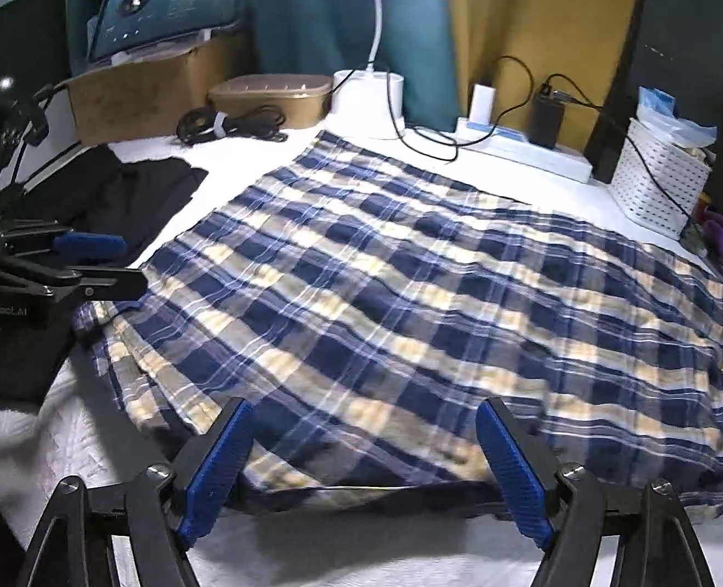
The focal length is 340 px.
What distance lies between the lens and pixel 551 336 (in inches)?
6.68

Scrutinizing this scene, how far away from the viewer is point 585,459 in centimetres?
11.3

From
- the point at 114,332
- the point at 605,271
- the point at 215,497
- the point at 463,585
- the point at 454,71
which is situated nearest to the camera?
the point at 215,497

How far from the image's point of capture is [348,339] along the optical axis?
0.539 feet

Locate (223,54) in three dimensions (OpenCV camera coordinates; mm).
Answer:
(-200, -354, 375)

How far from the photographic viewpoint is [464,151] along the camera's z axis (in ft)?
1.256

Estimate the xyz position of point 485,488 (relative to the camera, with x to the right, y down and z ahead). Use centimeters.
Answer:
(4.9, 7.6, 11.1)

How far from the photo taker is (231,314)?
171 millimetres

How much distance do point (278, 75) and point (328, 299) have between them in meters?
0.432

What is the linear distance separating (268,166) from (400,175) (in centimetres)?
13.4

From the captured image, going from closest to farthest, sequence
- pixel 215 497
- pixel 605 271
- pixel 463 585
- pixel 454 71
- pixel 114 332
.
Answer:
pixel 215 497
pixel 463 585
pixel 114 332
pixel 605 271
pixel 454 71

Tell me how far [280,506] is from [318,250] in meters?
0.152

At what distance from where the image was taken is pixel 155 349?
0.146 meters

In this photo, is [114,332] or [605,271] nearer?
[114,332]

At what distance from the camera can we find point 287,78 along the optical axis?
1.327 ft

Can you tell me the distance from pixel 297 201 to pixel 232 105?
0.243m

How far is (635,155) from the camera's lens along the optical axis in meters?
0.289

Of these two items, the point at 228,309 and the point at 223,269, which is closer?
the point at 228,309

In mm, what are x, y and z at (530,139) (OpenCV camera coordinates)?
(217, -203, 369)

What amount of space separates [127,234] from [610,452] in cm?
34.8

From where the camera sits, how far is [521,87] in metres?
0.354

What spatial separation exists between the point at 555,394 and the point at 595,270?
4.11 inches

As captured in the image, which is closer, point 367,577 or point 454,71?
point 367,577
